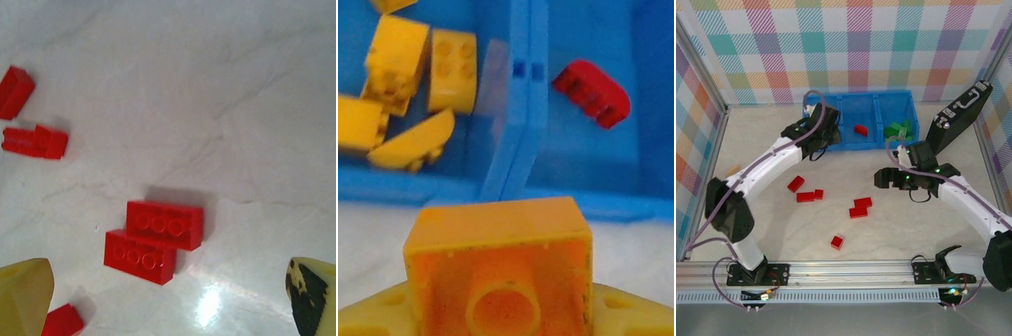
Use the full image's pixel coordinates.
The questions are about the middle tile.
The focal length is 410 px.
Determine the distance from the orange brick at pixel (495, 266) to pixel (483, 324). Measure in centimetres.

1.0

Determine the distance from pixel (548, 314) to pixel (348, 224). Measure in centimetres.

23.6

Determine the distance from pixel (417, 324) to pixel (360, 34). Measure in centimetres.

29.3

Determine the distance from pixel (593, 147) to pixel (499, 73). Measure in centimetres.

13.7

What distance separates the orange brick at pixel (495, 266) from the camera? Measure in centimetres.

7.2

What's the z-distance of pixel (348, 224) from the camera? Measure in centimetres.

28.3

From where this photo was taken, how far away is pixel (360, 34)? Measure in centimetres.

31.4

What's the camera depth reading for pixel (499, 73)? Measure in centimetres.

24.1

